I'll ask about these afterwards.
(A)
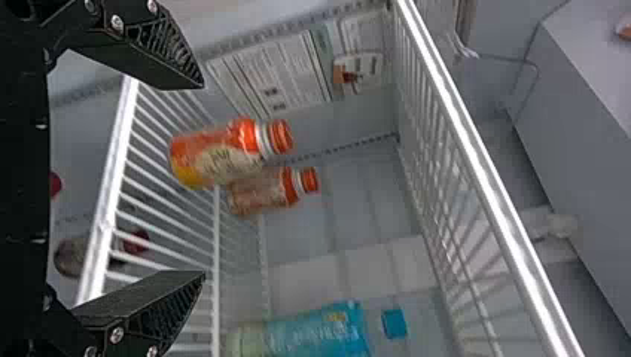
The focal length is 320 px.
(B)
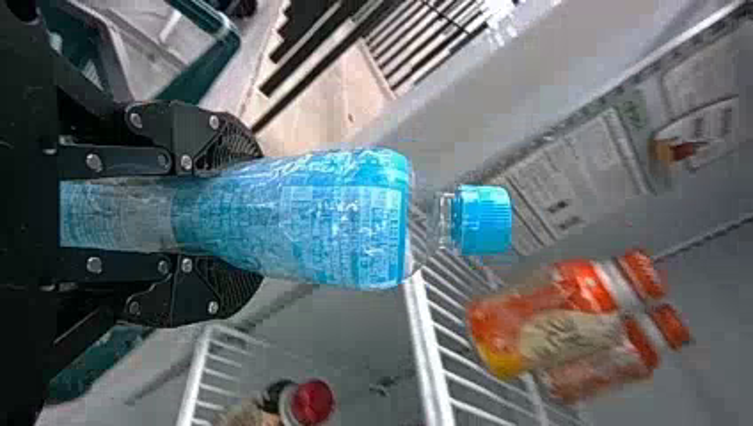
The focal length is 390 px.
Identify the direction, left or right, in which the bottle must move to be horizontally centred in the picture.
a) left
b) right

a

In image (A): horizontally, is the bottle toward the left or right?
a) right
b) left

b

